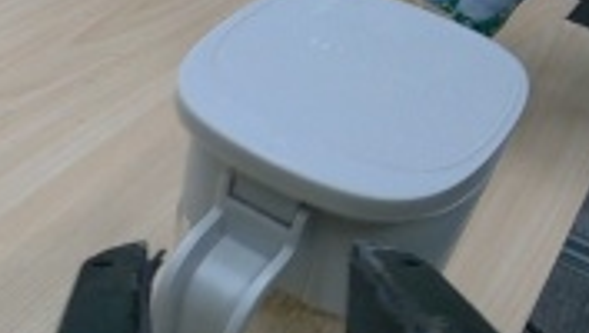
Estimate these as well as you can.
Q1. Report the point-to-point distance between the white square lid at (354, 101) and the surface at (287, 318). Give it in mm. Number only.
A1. 60

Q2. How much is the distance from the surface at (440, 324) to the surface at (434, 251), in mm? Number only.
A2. 97

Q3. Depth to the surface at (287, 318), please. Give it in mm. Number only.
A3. 192

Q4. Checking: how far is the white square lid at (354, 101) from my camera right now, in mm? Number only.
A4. 174

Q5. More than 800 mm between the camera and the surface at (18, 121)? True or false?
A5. false

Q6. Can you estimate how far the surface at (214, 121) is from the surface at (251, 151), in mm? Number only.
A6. 11

